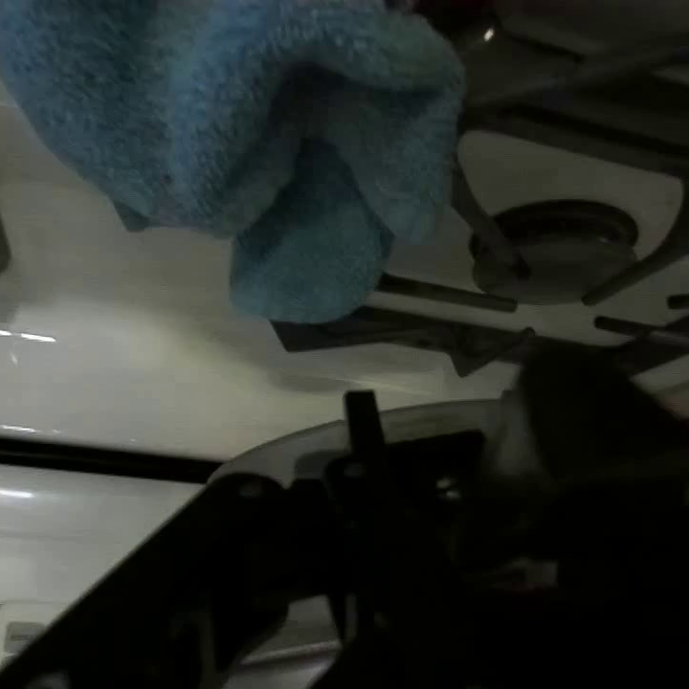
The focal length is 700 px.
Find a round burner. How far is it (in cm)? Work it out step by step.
Position in the image: (569, 235)
Endpoints: (471, 252), (633, 252)
Span in pixels = 633 - 471 = 162 px
Real span ≈ 7.6 cm
Distance from the camera = focal length * real span / span in pixels = 700 * 7.6 / 162 = 32.8 cm
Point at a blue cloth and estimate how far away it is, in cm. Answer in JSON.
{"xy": [251, 116], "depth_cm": 18.0}
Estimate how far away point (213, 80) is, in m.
0.173
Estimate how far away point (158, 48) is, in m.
0.181
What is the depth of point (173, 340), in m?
0.445
